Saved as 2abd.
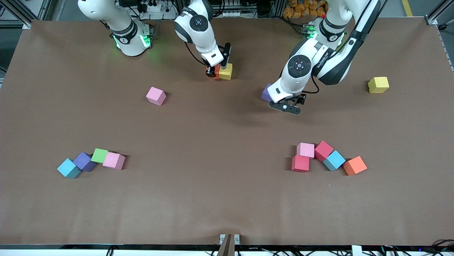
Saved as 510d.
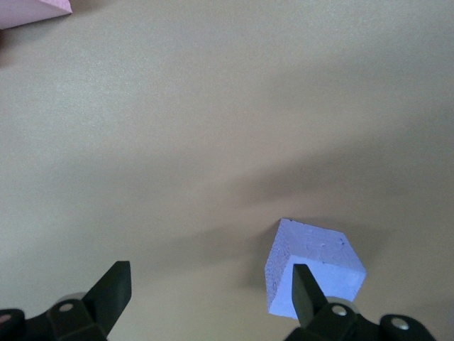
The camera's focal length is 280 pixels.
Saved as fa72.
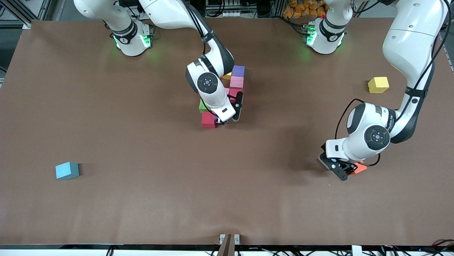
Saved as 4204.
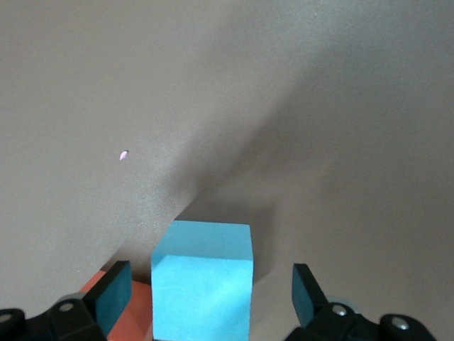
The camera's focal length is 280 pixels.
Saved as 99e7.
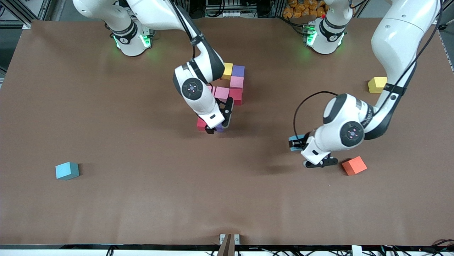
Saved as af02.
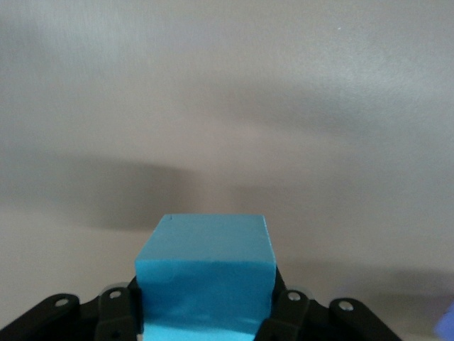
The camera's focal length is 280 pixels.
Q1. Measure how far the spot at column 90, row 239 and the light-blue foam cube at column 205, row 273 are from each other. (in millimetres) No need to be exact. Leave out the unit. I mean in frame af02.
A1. 192

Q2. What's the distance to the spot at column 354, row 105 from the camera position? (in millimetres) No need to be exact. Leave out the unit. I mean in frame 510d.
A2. 223

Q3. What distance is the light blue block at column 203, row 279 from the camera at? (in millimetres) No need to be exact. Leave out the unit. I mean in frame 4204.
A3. 164

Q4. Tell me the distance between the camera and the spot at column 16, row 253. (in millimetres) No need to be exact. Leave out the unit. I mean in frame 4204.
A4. 230

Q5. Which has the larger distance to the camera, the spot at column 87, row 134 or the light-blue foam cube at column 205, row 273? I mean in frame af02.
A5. spot at column 87, row 134

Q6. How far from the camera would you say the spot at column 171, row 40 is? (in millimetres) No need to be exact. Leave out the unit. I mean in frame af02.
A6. 206

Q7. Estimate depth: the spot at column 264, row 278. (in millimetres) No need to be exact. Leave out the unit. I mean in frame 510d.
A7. 283

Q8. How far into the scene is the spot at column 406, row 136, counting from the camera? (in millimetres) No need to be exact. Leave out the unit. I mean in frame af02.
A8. 250

